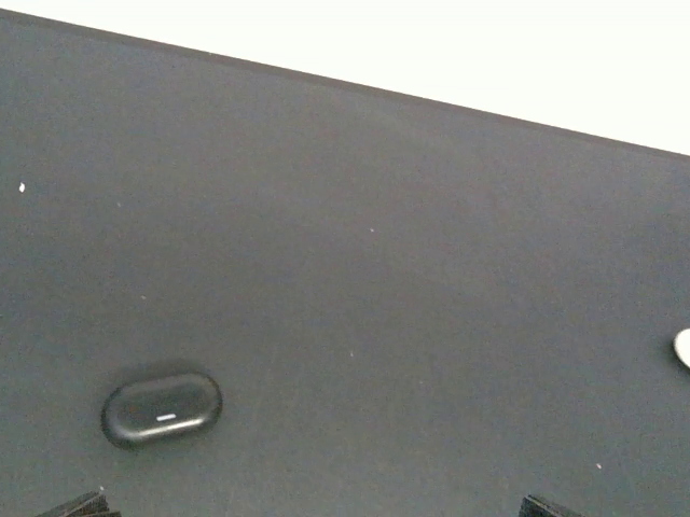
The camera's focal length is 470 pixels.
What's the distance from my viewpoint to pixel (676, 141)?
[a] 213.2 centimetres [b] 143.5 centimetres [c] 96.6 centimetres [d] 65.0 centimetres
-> [d] 65.0 centimetres
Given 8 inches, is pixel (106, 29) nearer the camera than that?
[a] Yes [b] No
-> [b] No
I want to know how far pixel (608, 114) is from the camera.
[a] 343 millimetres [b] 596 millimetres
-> [b] 596 millimetres
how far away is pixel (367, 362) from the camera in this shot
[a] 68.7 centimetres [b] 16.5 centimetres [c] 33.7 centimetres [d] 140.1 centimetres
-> [c] 33.7 centimetres
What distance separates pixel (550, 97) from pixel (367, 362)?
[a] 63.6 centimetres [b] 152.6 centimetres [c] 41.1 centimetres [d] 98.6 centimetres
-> [c] 41.1 centimetres
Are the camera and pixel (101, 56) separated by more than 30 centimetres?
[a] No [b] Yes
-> [b] Yes
